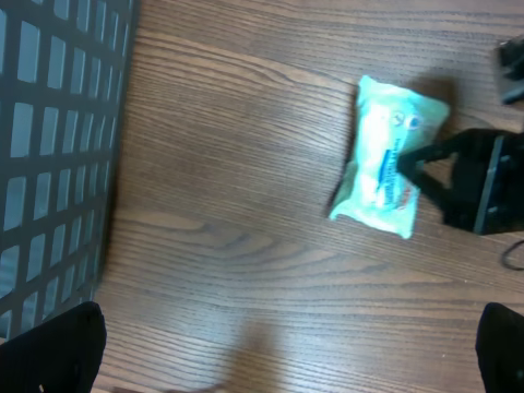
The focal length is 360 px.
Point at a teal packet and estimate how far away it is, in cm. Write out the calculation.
Location: (401, 118)
Edges: (370, 225), (406, 89)
Size in the image = √((406 - 370)² + (225 - 89)²) = 141 px
Real size ≈ 12.5 cm
Depth = focal length × real size / size in the image = 360 × 12.5 / 141 = 31.9 cm
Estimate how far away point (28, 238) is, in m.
0.19
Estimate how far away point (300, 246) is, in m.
0.35
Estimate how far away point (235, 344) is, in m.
0.37
